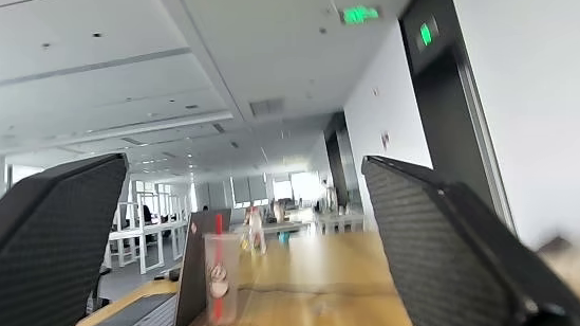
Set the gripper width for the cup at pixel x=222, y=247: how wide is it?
approx. 68 mm
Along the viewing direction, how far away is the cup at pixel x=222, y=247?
approx. 662 mm
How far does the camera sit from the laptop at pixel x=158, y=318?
approx. 685 mm
